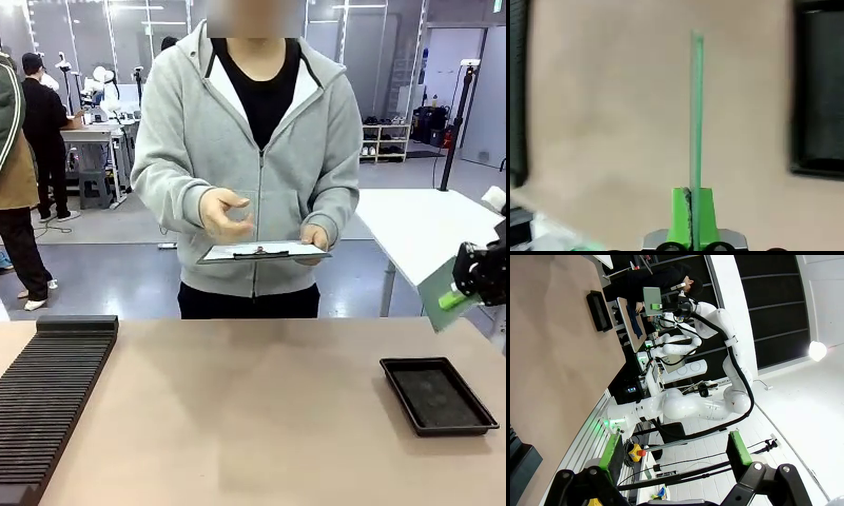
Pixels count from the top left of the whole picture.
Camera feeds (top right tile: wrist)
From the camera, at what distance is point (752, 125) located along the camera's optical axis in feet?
1.284

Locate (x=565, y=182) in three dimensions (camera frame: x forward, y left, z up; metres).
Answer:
(0.635, 0.221, -0.114)

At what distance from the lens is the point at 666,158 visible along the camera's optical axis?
1.558ft

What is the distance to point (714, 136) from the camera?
42.4 cm

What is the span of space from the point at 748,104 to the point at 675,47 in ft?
0.437

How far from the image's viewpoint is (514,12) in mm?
686

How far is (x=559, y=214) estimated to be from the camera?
660 millimetres

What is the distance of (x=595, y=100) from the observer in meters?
0.559

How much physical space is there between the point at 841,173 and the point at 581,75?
45.4 centimetres

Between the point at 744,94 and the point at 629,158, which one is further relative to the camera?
the point at 629,158

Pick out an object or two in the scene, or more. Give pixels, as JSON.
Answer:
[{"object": "PCB", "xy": [697, 110]}]

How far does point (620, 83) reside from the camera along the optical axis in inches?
20.48

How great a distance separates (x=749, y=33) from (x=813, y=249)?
26.7 centimetres

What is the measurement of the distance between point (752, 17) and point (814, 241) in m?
0.274

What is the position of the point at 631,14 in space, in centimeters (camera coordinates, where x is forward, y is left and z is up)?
(49.6, 7.1, 17.1)

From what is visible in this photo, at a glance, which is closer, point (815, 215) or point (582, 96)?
point (815, 215)

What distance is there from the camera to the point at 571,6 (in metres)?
0.589

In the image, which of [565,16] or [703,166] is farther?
[565,16]
